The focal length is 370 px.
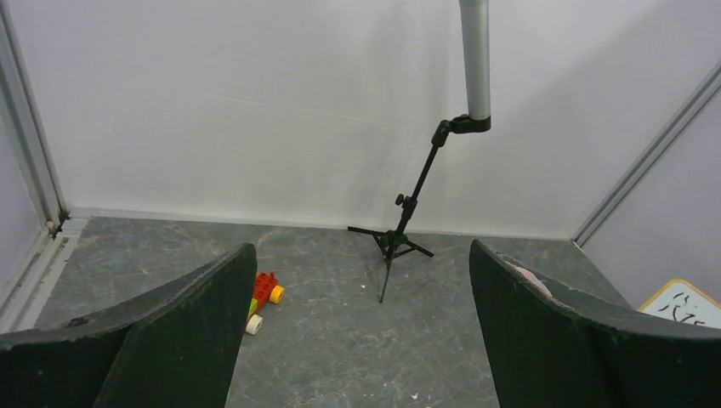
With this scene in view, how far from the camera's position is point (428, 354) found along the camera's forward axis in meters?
0.590

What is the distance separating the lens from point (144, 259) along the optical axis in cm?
58.4

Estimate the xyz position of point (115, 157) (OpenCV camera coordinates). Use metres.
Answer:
(-0.415, -0.079, 0.602)

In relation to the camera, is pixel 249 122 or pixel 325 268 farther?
pixel 325 268

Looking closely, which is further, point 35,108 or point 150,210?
point 150,210

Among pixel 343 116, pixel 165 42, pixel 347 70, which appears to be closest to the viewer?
pixel 165 42

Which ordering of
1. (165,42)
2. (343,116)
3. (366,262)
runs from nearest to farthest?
(165,42) < (343,116) < (366,262)

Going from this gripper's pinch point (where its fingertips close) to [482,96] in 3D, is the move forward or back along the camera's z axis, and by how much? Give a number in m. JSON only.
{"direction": "forward", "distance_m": 0.363}

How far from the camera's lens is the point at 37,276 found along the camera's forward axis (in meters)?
0.521

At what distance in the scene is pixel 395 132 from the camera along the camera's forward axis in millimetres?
687

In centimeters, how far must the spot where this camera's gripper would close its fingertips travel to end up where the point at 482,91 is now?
43.2

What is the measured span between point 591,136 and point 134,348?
91.8 cm

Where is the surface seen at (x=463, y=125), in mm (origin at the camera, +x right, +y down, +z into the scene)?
(141, -116, 533)

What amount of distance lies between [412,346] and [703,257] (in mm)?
650

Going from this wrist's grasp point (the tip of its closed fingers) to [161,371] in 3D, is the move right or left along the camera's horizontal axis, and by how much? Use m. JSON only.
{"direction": "left", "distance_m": 0.042}

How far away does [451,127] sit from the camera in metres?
0.537

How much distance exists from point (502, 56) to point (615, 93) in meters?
0.288

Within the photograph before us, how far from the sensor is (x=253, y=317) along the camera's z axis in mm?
530

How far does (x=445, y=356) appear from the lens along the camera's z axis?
59.5cm

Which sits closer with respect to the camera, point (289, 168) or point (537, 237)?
point (289, 168)

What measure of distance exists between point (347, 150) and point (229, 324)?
1.930ft

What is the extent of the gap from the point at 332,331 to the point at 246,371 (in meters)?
0.138

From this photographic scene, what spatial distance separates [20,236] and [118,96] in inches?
10.13

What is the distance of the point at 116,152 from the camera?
23.53 inches

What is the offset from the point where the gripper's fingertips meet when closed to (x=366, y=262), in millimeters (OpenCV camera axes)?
(3, 92, 563)

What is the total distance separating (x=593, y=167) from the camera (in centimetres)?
85.6

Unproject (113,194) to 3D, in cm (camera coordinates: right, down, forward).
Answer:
(-44.4, -1.9, 63.9)
